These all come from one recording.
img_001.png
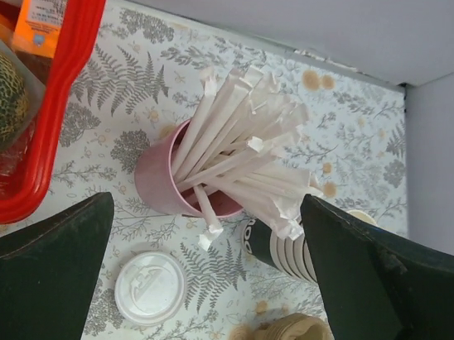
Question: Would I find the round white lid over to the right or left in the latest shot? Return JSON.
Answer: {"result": "left"}

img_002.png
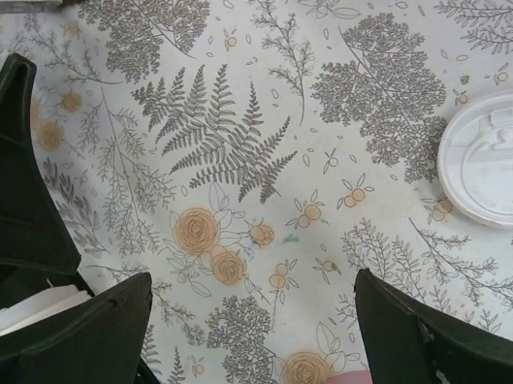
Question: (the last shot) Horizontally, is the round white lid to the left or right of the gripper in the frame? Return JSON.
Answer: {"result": "right"}

